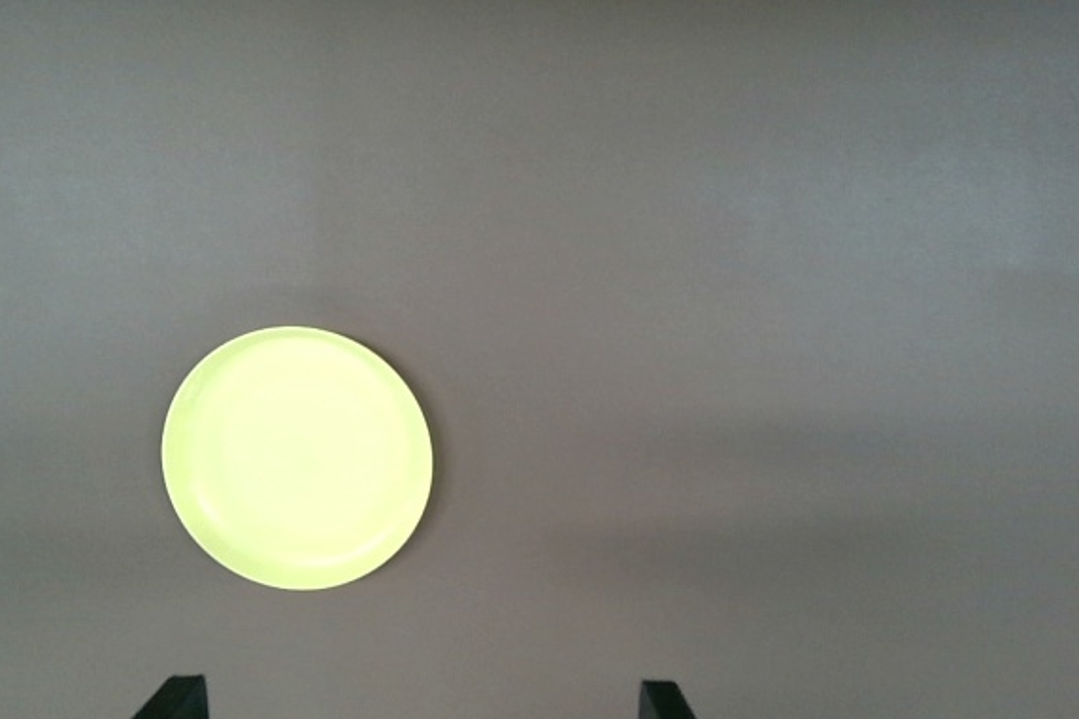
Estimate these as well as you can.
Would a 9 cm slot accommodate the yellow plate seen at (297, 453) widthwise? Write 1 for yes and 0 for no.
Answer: 0
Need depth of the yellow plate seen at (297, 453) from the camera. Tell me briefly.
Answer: The yellow plate seen at (297, 453) is at a depth of 51.4 cm.
